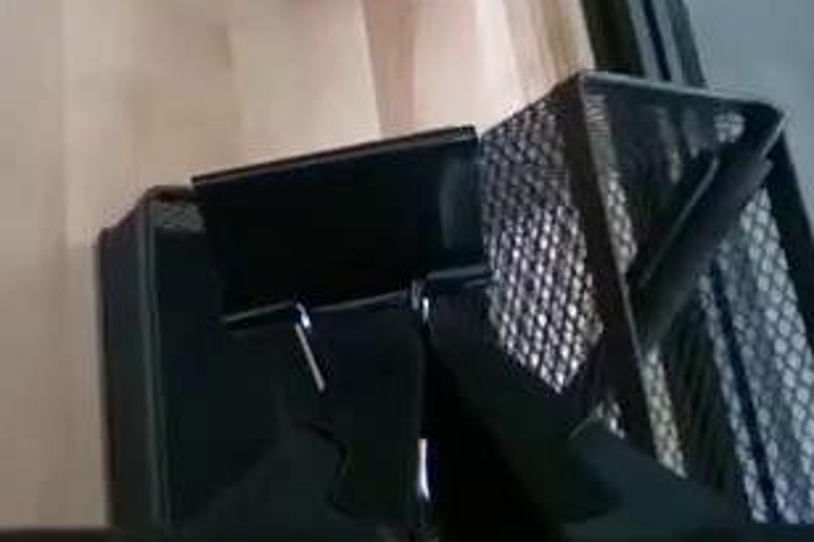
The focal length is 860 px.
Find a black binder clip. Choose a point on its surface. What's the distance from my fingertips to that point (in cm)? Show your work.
Where the fingertips would meet: pixel (432, 344), depth ~ 10.9 cm
Black binder clip: pixel (342, 223), depth ~ 10.8 cm
Ahead = object depth - fingertip depth = 10.8 - 10.9 = -0.1 cm
Right of the fingertips ~ -1.1 cm
Down from the fingertips ~ -1.5 cm
Distance = sqrt(ahead**2 + right**2 + down**2) = sqrt((-0.1)**2 + (-1.1)**2 + (-1.5)**2) = 1.9 cm
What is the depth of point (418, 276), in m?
0.111
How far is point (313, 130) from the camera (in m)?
0.226
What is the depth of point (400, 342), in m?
0.095
